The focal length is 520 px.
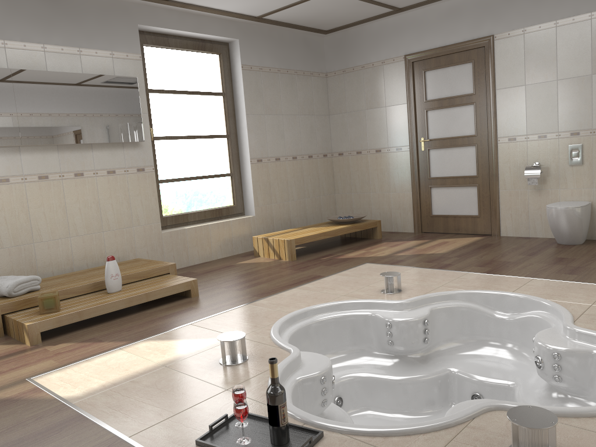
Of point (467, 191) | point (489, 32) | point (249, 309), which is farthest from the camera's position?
point (467, 191)

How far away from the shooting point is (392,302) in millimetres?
3442

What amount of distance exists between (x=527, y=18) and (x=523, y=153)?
1.34 m

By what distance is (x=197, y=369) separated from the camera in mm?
2612

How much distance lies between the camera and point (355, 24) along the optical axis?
6.27m

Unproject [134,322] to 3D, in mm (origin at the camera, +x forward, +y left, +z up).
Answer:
(3519, 1113, -677)

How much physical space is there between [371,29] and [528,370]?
4.64 metres

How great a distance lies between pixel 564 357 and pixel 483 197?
11.0 feet

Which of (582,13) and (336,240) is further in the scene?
(336,240)

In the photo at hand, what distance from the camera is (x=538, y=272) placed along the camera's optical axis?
398cm

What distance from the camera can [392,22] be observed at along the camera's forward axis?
6.17m

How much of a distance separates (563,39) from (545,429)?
4516 millimetres

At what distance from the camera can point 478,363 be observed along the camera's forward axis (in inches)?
132

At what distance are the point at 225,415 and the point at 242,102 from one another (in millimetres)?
4473

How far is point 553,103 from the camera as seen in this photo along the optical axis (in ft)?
16.7

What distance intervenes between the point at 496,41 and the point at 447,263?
253cm

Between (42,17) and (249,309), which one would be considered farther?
(42,17)

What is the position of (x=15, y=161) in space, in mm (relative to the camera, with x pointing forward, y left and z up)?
(4161, 2278, 500)

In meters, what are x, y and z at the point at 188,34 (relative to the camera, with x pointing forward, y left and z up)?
(5.42, 1.15, 1.99)

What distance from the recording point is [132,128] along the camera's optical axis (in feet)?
15.8

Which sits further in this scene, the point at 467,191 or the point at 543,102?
the point at 467,191

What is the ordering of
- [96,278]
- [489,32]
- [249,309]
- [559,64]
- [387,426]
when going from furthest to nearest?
1. [489,32]
2. [559,64]
3. [96,278]
4. [249,309]
5. [387,426]

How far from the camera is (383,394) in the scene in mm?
3276
